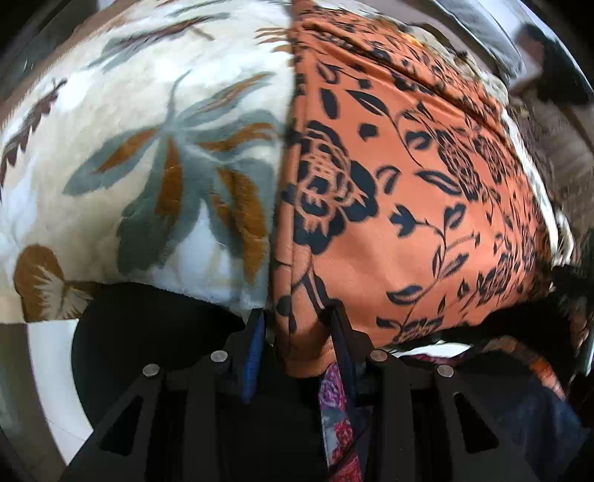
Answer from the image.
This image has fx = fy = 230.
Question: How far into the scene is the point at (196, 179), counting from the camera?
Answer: Roughly 106 mm.

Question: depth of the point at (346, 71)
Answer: Its depth is about 134 mm.

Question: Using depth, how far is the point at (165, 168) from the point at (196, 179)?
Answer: Best guess: 20 mm.

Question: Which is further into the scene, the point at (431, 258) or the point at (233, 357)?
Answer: the point at (431, 258)

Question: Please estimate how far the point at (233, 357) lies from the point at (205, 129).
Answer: Straight line: 115 mm.

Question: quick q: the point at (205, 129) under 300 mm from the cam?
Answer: yes

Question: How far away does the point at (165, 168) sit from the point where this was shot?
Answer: About 101 mm from the camera.

